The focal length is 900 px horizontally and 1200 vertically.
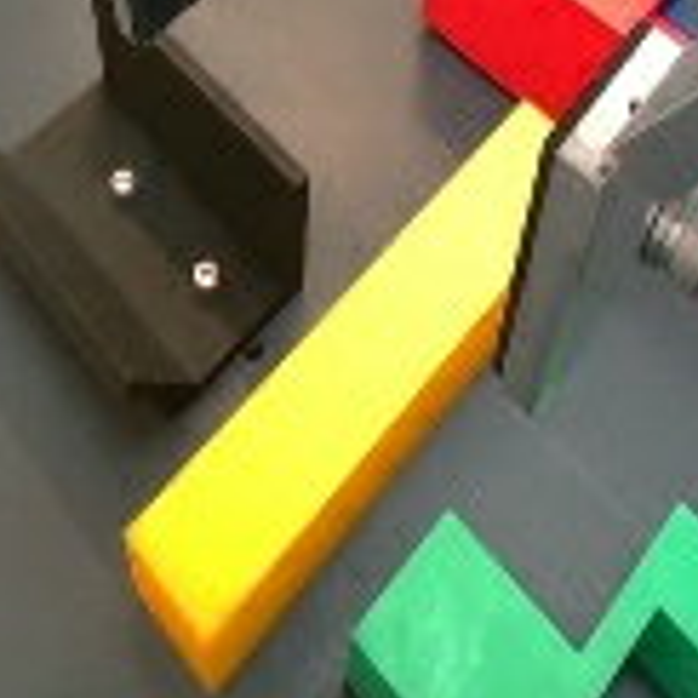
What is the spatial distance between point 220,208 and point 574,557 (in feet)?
0.548

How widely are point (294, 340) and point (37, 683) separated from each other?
0.130 meters

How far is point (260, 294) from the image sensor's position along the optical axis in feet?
1.121

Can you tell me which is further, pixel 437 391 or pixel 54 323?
pixel 54 323

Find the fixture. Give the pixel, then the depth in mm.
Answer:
[134, 225], 351 mm

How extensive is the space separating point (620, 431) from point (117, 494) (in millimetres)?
183

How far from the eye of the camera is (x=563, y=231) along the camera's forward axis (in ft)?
0.398

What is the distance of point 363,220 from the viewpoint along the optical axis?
0.368m

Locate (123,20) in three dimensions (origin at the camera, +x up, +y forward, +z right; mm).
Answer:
(50, 178, -46)

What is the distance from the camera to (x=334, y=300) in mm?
351

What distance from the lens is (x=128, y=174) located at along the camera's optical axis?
355mm

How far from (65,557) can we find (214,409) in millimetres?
66

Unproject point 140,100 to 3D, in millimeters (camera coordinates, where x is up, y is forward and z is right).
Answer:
(78, 365, -87)

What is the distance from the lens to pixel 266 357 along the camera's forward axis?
1.108ft

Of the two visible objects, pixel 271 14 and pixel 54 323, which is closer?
pixel 54 323

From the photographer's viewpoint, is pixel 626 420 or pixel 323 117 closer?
pixel 626 420

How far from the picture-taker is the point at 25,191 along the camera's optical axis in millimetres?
345

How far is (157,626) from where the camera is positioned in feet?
0.957
